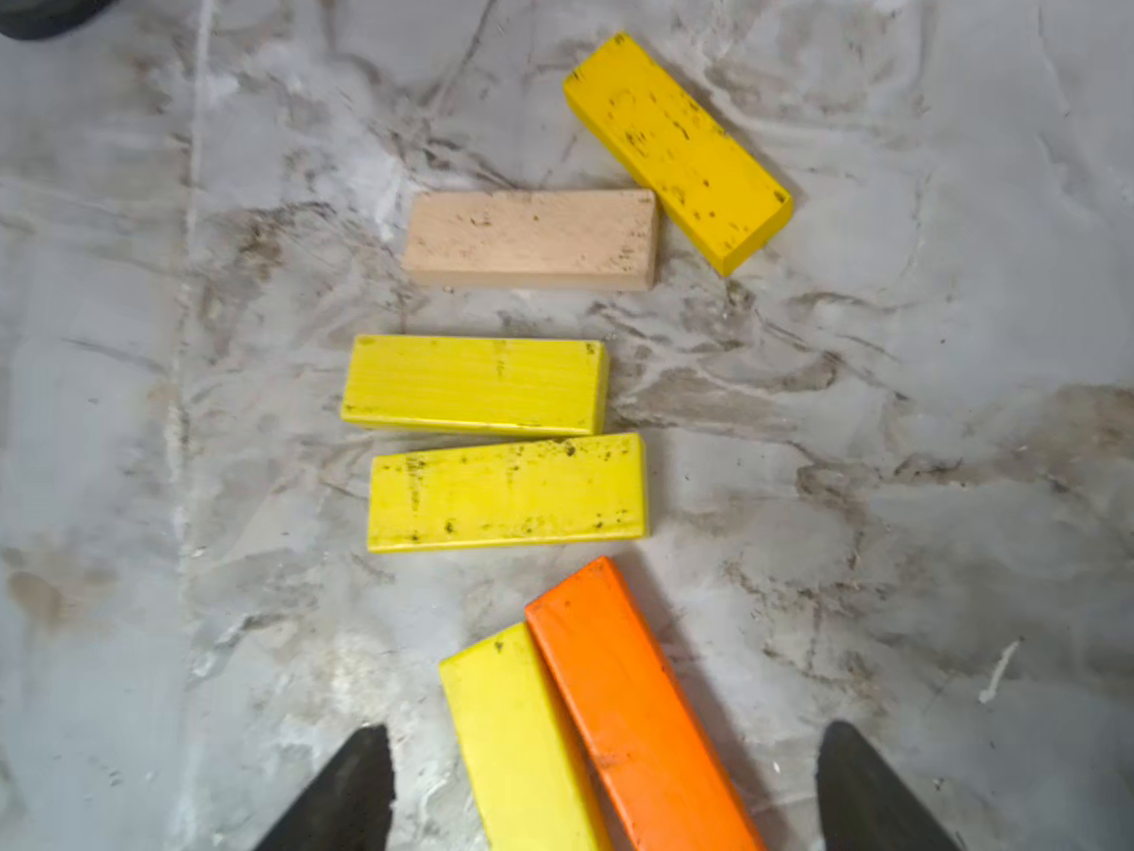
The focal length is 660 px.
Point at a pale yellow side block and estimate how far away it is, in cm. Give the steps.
Position in the image: (549, 491)
Endpoints: (369, 500), (645, 485)
Size in pixels = √((645 − 369)² + (500 − 485)²) = 276 px
Real size ≈ 9.0 cm
Distance = focal length × real size ÷ size in pixels = 660 × 9.0 ÷ 276 = 21.5 cm
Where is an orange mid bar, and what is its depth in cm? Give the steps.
Position in the image: (673, 793)
Endpoints: (600, 774), (699, 724)
Size in pixels = √((699 − 600)² + (774 − 724)²) = 111 px
Real size ≈ 3.1 cm
Distance = focal length × real size ÷ size in pixels = 660 × 3.1 ÷ 111 = 18.4 cm
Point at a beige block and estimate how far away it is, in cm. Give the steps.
Position in the image: (503, 237)
Endpoints: (407, 239), (655, 239)
Size in pixels = 655 − 407 = 248 px
Real size ≈ 8.9 cm
Distance = focal length × real size ÷ size in pixels = 660 × 8.9 ÷ 248 = 23.7 cm
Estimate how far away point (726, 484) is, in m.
0.206
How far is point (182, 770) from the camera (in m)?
0.220
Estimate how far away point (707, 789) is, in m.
0.177
